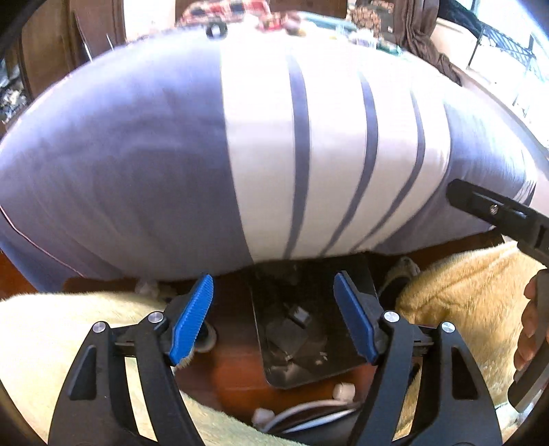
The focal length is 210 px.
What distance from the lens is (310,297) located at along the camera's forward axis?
48.3cm

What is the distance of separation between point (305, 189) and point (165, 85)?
0.410ft

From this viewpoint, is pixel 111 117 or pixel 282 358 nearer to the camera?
pixel 111 117

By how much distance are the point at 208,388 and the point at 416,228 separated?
53.7 cm

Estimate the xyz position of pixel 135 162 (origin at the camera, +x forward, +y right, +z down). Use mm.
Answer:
(118, -95, -40)

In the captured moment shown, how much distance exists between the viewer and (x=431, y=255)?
53.0 centimetres

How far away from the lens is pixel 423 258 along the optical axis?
0.528 metres

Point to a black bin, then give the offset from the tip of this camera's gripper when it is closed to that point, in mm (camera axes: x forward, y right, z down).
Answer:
(305, 343), offset (297, 72, 248)

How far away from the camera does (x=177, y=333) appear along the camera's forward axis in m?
0.066

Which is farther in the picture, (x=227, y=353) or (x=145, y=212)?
(x=227, y=353)

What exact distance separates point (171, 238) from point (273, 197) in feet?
0.329

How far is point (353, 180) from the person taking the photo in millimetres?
155

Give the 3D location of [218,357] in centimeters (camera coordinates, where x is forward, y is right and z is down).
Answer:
(41.4, -13.3, 32.2)

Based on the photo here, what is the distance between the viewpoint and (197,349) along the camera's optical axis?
0.410 metres

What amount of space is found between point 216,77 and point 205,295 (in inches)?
5.09

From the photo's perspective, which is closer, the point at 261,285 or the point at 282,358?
the point at 282,358

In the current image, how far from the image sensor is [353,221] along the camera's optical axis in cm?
20.5

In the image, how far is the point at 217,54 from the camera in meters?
0.113
